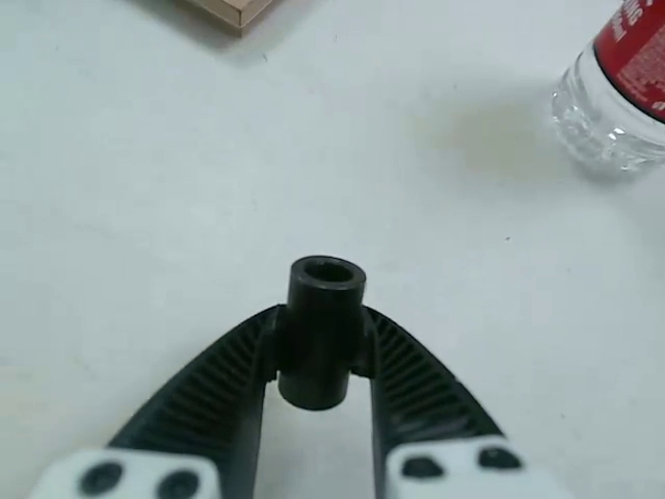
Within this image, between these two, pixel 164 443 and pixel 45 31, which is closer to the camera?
pixel 164 443

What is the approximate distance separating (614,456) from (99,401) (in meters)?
0.18

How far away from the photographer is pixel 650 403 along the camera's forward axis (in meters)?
0.19

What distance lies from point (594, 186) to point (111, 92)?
229 mm

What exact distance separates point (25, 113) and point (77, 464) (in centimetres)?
16.0

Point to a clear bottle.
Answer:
(618, 88)

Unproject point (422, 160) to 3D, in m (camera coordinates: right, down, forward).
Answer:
(0.038, -0.042, 0.219)

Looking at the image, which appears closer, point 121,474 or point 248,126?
point 121,474

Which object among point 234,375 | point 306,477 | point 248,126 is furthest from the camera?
point 248,126

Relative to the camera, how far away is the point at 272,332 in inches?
4.62

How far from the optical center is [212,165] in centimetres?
19.3

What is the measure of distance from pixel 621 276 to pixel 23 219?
0.25 m

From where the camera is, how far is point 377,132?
0.722ft

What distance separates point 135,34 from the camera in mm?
213

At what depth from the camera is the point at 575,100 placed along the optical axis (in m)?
0.23

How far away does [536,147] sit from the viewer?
23.9 centimetres

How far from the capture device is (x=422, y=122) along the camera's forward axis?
0.752ft

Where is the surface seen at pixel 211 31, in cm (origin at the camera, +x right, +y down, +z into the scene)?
(-6.2, -10.4, 22.4)
